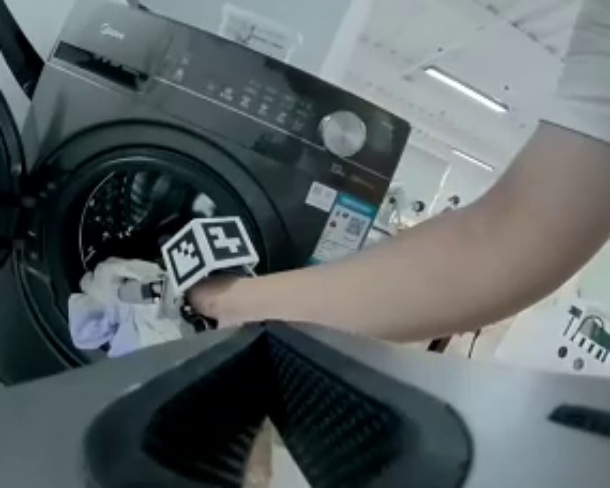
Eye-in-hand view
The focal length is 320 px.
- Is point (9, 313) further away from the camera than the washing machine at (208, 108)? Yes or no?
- Yes
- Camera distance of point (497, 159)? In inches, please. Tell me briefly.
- Looks like 177.5 in.
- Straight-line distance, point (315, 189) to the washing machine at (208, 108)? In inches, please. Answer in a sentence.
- My estimate is 7.6 in.
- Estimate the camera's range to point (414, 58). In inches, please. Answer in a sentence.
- It's 148.1 in away.
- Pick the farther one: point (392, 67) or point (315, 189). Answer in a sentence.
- Point (392, 67) lies farther out.
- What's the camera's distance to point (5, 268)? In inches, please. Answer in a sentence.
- Point (5, 268) sits about 18.3 in away.
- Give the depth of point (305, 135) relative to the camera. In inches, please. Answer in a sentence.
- I'd say 17.1 in.
